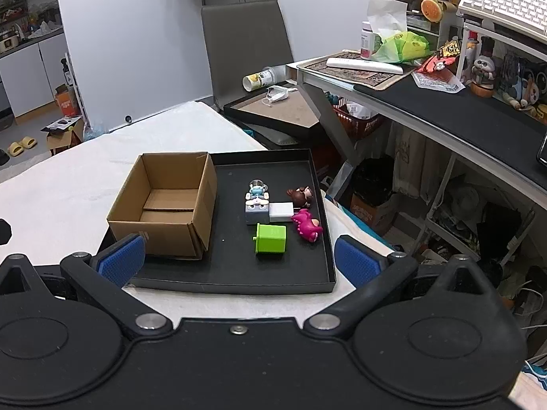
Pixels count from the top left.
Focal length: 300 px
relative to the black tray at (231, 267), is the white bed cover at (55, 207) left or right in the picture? Left
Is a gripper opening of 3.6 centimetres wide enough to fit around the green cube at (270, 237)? No
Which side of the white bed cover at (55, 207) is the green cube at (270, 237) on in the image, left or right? Right
